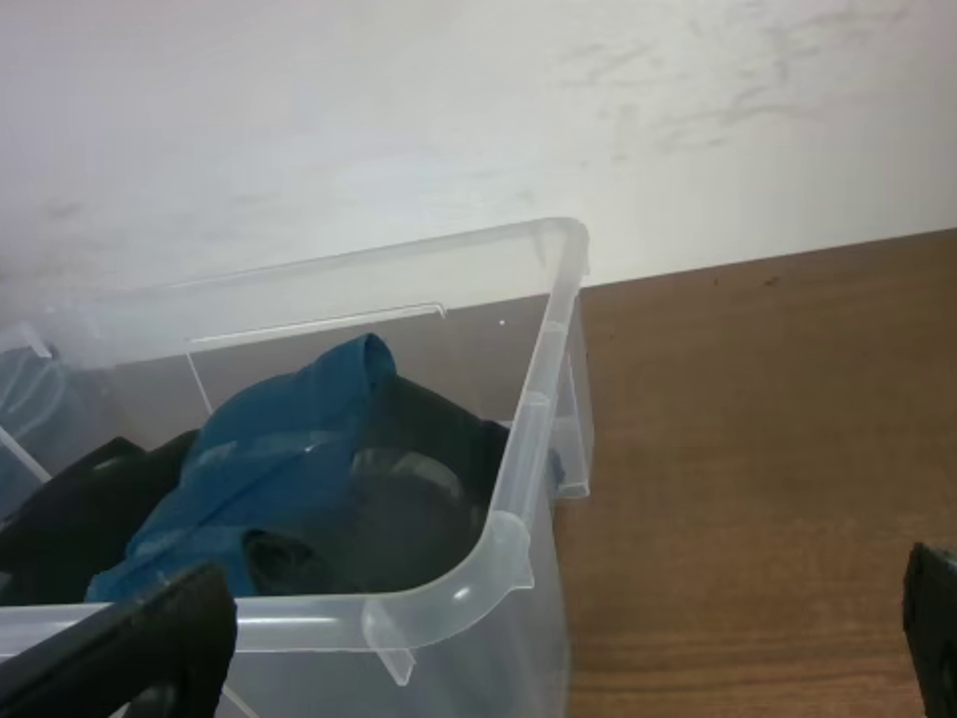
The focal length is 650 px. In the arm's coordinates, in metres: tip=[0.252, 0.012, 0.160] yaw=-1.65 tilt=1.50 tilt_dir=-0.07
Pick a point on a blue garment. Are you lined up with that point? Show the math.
Blue garment: at (270, 457)
Where the gripper would land, going straight down: below the picture
Error right in the picture ≈ -0.164 m
Error up in the picture ≈ 0.202 m
Picture right, in the arm's axes = (cos(yaw), sin(yaw)) = (cos(-1.65), sin(-1.65)) = (-0.079, -0.997)
Picture up, in the arm's axes = (-sin(yaw), cos(yaw)) = (0.997, -0.079)
Move = error right * picture right + error up * picture up = -0.164 * (-0.079, -0.997) + 0.202 * (0.997, -0.079) = (0.214, 0.148) m
Goal = tip + move = (0.252, 0.012) + (0.214, 0.148) = (0.466, 0.160) m
Length of the move = sqrt(0.214^2 + 0.148^2) = 0.260 m
Lined up (within 0.02 m)? 0.260 >= 0.02, so no
